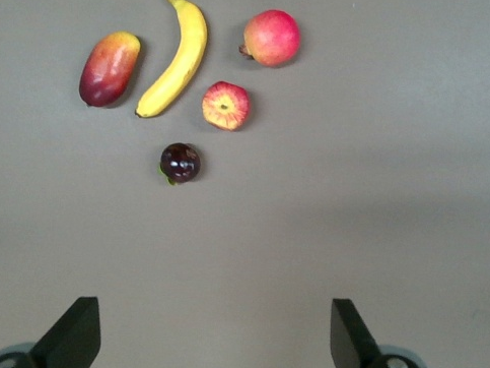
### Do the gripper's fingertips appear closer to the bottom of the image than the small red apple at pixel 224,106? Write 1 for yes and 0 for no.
1

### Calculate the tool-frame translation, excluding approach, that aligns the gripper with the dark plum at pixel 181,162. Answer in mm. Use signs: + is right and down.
(-76, -38)

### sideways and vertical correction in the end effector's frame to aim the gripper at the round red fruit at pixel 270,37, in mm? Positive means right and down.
(51, -208)

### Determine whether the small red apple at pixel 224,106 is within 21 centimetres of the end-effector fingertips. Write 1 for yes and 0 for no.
0

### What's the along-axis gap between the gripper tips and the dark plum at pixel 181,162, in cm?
41.5

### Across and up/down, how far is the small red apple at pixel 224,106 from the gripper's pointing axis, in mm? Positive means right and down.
(-11, -117)

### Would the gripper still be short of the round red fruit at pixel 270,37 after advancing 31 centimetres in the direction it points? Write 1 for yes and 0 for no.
1

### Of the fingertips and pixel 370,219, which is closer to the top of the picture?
pixel 370,219

